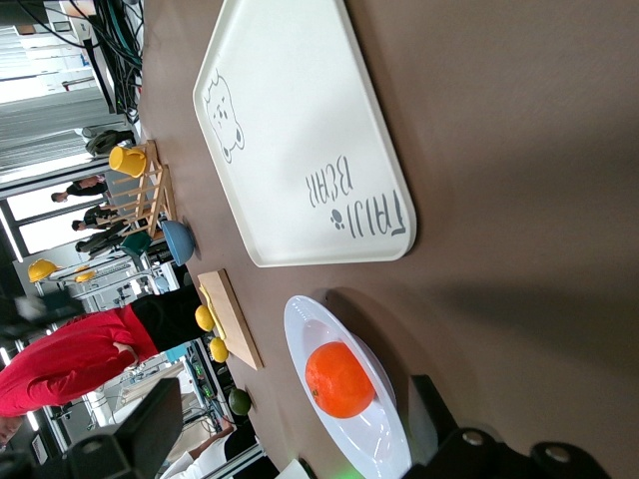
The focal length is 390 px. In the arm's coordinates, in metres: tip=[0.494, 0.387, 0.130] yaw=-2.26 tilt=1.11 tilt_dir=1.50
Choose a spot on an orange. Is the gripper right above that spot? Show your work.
Orange: pixel (339, 378)
Where the gripper would land: (494, 271)
Gap right in the image ≈ -0.084 m
Gap up in the image ≈ -0.178 m
Image right, in the arm's axes = (cos(yaw), sin(yaw)) = (cos(-2.26), sin(-2.26)) = (-0.636, -0.772)
Image up, in the arm's axes = (-sin(yaw), cos(yaw)) = (0.772, -0.636)
Move = gap right × image right + gap up × image up = -0.084 × (-0.636, -0.772) + (-0.178) × (0.772, -0.636) = (-0.084, 0.178) m
Target = tip + move = (0.494, 0.387) + (-0.084, 0.178) = (0.410, 0.565) m
Length of the move = √((-0.084)² + 0.178²) = 0.197 m
Lined up (within 0.02 m)? 0.197 ≥ 0.02, so no
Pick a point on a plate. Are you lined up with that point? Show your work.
Plate: pixel (300, 329)
Where the gripper would land: (494, 271)
Gap right in the image ≈ -0.180 m
Gap up in the image ≈ -0.213 m
Image right, in the arm's axes = (cos(yaw), sin(yaw)) = (cos(-2.26), sin(-2.26)) = (-0.636, -0.772)
Image up, in the arm's axes = (-sin(yaw), cos(yaw)) = (0.772, -0.636)
Move = gap right × image right + gap up × image up = -0.180 × (-0.636, -0.772) + (-0.213) × (0.772, -0.636) = (-0.050, 0.274) m
Target = tip + move = (0.494, 0.387) + (-0.050, 0.274) = (0.444, 0.661) m
Length of the move = √((-0.050)² + 0.274²) = 0.279 m
Lined up (within 0.02 m)? 0.279 ≥ 0.02, so no
